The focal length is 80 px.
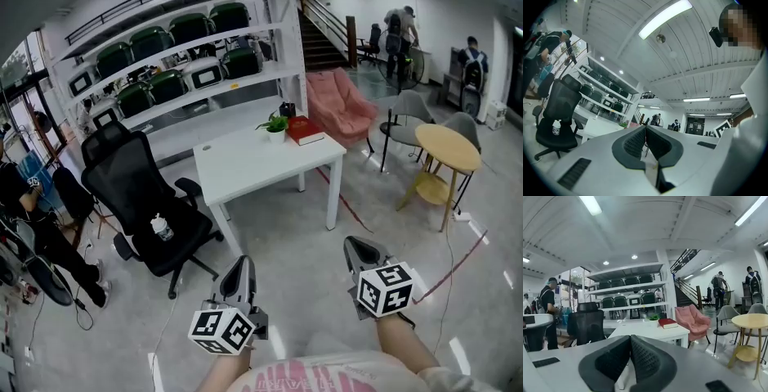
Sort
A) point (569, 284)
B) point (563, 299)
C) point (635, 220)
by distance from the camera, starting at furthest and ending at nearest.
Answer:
1. point (569, 284)
2. point (563, 299)
3. point (635, 220)

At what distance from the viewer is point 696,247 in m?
2.518

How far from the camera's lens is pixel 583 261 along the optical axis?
2337 mm

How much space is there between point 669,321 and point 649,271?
156.3 centimetres

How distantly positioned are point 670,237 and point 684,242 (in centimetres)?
51.5

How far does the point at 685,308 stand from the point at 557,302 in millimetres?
5943

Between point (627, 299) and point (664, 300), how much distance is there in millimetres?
1040

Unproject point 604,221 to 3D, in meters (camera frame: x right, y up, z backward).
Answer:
(-0.852, 1.681, -1.335)

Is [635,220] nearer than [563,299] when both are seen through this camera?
Yes

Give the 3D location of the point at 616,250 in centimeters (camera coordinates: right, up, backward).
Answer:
(-89.5, 144.9, -236.8)

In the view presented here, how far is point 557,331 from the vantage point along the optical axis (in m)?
1.901

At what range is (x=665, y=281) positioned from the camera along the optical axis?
1.713 m

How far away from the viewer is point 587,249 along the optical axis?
2.041 m

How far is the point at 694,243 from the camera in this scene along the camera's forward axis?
8.109 ft

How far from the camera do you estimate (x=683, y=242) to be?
2.441 m

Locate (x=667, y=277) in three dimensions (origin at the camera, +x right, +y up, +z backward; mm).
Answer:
(486, 360, -1806)

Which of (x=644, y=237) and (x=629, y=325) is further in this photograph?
(x=644, y=237)

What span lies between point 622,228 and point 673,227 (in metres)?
1.405

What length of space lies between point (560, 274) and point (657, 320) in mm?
6081

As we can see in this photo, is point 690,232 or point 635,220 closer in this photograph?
point 635,220

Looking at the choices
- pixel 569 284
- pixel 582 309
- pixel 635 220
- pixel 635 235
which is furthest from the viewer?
pixel 569 284

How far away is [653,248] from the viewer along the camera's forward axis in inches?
96.20

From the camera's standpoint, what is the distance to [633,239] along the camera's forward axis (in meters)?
2.199
